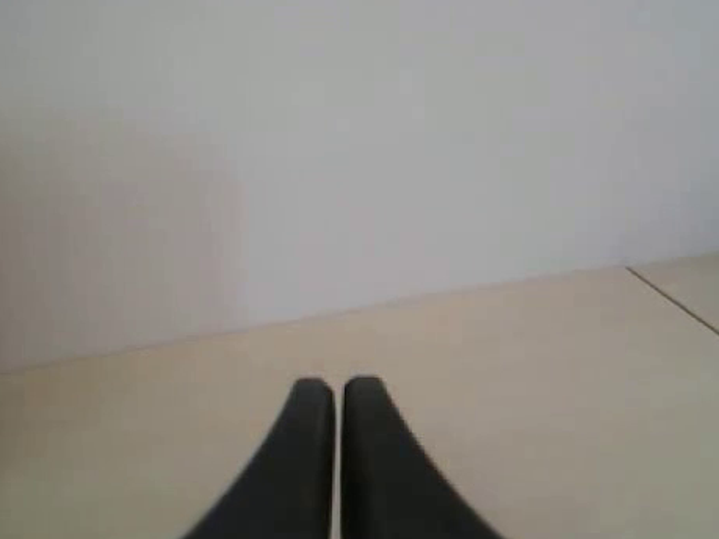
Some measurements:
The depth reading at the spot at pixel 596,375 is 56.4cm.
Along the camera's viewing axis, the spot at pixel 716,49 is 65.0cm out.
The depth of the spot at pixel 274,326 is 69.0cm.
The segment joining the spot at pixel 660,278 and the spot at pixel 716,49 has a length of 20.2cm.
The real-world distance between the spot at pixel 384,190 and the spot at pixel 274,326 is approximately 15.7cm.
